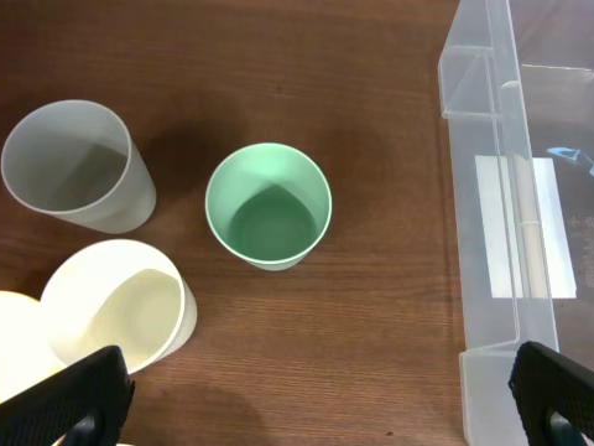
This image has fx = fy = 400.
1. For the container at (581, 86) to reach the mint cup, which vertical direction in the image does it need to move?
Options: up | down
down
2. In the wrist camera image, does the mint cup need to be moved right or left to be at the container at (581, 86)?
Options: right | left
right
